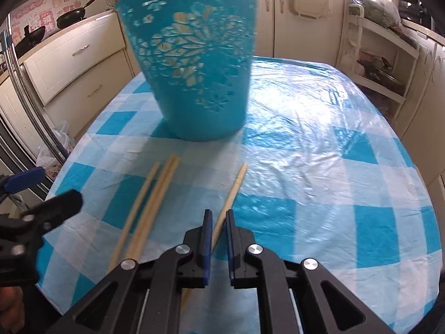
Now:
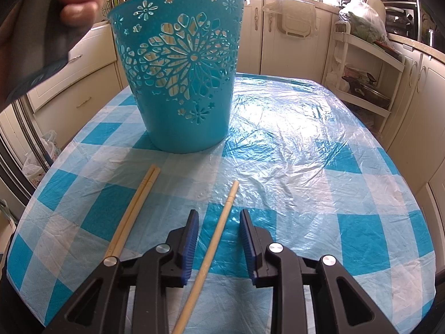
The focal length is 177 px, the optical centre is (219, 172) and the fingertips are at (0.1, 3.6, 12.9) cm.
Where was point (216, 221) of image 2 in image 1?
[238, 211]
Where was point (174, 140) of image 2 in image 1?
[193, 128]
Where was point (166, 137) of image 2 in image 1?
[185, 126]
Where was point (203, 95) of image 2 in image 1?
[221, 84]
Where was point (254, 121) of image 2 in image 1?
[272, 106]
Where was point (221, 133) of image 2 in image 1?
[240, 120]
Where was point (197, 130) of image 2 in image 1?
[216, 119]
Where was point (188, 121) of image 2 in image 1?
[207, 110]
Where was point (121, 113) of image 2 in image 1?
[135, 101]
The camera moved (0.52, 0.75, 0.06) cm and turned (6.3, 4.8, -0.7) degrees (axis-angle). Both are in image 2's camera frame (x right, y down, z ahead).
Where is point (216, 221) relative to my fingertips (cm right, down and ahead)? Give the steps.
In image 1: (238, 211)
Lens distortion: too large to triangulate
Depth by eye ≈ 12.9 cm
Right of the camera = (x − centre x) × depth / focal length = (216 − 219) × 12.9 / 177 = -0.2 cm
Down from the camera = (y − centre y) × depth / focal length = (221 − 172) × 12.9 / 177 = 3.6 cm
From the fingertips = (right, down, depth) − fingertips = (-0.2, 3.6, 12.9) − (0.1, 3.6, 12.9) = (-0.3, 0.0, 0.0) cm
Between the fingers? yes
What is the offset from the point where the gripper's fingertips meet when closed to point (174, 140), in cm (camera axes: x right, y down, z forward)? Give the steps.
In image 1: (193, 128)
Lens distortion: small
Corrected for the turn = (193, 128) rotated by (-6.3, -4.8, 0.7) degrees = (179, 147)
Disparity in y = 147 − 140 = 7 px, too small to triangulate
Depth by eye ≈ 17.0 cm
Right of the camera ≈ -4.5 cm
Down from the camera ≈ -3.3 cm
From the fingertips = (right, down, depth) − fingertips = (-4.5, -3.3, 17.0) − (0.1, 3.6, 12.9) = (-4.6, -6.9, 4.1) cm
Between the fingers? no
